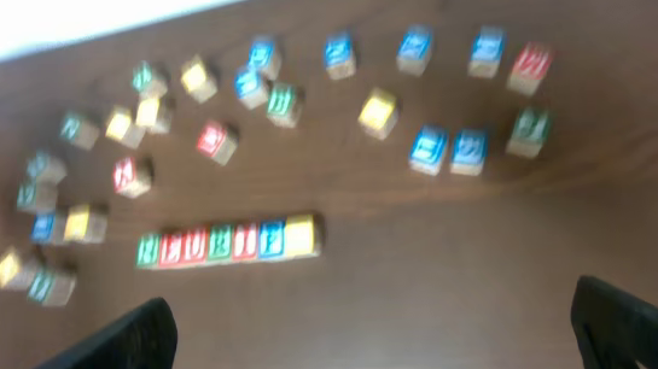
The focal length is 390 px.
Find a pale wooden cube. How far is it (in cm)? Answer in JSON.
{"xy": [124, 132], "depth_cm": 50.8}
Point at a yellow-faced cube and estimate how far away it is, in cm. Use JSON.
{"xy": [379, 110], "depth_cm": 43.1}
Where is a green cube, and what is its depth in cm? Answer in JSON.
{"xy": [221, 235], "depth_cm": 42.7}
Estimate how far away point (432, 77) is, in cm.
46.4
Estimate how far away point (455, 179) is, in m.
0.419
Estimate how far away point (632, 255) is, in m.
0.359
